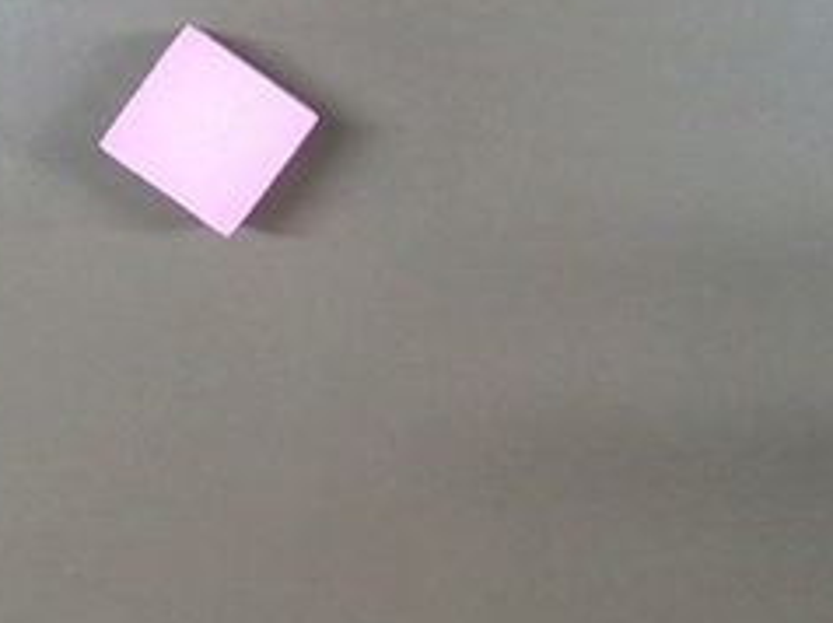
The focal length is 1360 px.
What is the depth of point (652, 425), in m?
0.61
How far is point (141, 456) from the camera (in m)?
0.61
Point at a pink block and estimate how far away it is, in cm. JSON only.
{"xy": [208, 127], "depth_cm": 53.2}
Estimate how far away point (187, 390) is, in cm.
60.8
